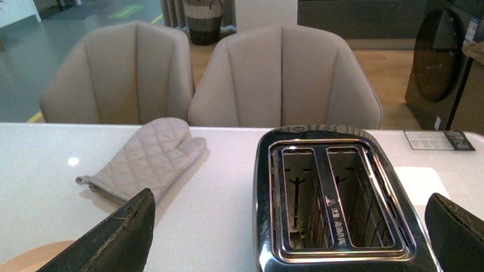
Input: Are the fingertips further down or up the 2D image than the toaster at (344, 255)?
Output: up
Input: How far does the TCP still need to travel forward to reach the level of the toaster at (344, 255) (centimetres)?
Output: 10.7cm
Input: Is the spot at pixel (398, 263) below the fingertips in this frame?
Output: yes
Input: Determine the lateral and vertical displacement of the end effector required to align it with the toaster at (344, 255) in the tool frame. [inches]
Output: 2.3in to the right, then 6.2in down
